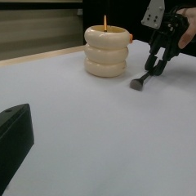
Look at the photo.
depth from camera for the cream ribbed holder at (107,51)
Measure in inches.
14.6 in
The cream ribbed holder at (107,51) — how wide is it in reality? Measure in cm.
9.6 cm
